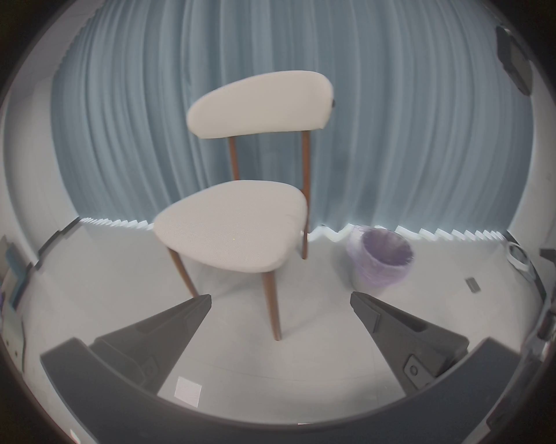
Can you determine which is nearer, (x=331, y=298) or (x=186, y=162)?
(x=331, y=298)

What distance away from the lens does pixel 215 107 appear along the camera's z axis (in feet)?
1.26

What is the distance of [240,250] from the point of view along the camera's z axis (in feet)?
0.83

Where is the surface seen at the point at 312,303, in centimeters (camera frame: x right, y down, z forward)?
(15.0, 34.7, 58.9)

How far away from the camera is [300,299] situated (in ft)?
2.00

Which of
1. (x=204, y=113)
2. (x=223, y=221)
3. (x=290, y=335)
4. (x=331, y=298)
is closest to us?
(x=223, y=221)

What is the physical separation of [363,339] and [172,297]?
2.826 feet

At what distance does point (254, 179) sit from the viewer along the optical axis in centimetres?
81.9

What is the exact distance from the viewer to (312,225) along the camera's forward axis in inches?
36.41

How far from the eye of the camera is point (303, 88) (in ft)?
0.96

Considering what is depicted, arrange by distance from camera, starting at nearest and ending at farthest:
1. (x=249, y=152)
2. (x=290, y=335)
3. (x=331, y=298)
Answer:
1. (x=290, y=335)
2. (x=331, y=298)
3. (x=249, y=152)

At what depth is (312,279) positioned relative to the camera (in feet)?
2.28

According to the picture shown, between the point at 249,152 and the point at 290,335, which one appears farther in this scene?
the point at 249,152

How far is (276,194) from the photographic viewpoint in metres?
0.44

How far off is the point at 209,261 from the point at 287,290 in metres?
0.51

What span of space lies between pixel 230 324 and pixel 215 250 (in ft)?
1.52

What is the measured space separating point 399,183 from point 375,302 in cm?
99.1

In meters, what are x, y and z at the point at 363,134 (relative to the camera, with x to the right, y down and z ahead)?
(0.421, -0.433, 0.609)

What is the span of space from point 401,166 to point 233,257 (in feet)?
3.22

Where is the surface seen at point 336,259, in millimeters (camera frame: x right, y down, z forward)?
(323, 206, 787)

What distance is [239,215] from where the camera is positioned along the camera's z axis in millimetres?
344

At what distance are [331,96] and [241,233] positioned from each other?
368 mm
